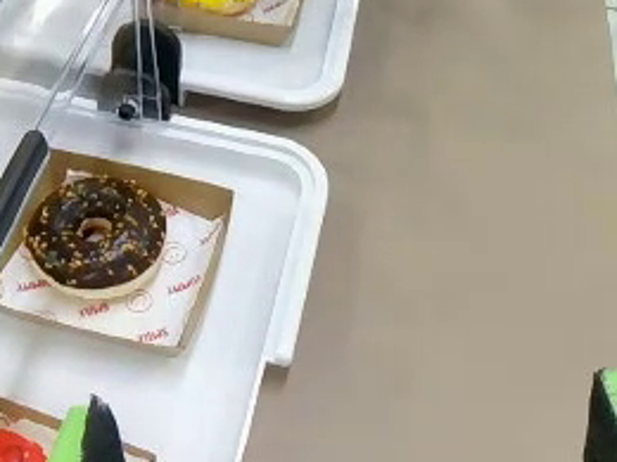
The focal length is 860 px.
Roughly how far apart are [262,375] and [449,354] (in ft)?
0.441

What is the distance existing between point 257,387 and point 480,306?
0.178 metres

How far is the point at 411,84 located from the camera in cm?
72.3

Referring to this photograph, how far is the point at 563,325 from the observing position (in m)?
0.601

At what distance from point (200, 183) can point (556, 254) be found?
0.272 meters

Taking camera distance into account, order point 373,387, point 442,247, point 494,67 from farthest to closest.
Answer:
point 494,67 > point 442,247 > point 373,387

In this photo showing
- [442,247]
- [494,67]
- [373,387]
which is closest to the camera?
[373,387]

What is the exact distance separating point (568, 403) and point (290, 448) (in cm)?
19.3

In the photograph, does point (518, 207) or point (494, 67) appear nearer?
point (518, 207)

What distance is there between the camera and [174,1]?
2.343 ft

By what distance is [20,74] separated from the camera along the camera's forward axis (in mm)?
652

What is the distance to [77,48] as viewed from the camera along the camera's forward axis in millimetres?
679

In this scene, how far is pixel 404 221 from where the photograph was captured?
63.7cm

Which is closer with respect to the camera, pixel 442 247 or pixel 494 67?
pixel 442 247

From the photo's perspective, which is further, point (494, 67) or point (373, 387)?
point (494, 67)

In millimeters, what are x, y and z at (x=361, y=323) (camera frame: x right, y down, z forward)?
(36, 63, 584)

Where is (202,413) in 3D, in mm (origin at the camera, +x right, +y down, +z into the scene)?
(-64, 114, 522)

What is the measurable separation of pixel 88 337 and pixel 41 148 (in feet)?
0.622

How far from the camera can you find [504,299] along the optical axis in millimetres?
609

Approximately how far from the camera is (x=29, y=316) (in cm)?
53.0

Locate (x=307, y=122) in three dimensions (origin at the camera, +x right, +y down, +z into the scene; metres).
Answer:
(-0.001, -0.087, 0.683)

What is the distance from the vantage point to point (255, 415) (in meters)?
0.533

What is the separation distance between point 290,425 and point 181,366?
78 millimetres
